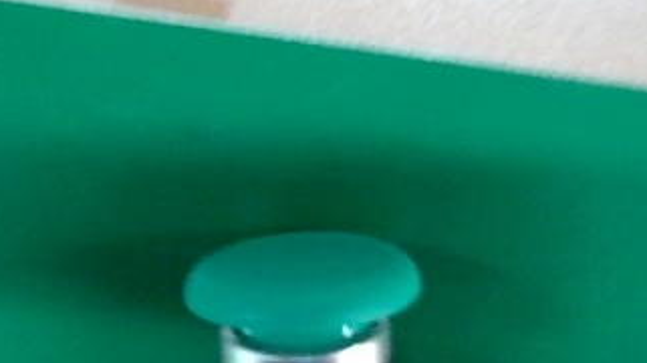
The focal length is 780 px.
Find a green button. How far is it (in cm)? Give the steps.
Position in the image: (305, 289)
Endpoints: (184, 292), (418, 292)
Size in pixels = 418 − 184 = 234 px
Physical size ≈ 3.9 cm
Depth = focal length × physical size / size in pixels = 780 × 3.9 / 234 = 13.0 cm
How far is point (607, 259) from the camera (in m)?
0.14
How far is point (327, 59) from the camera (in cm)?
13.8
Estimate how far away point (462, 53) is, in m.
0.21
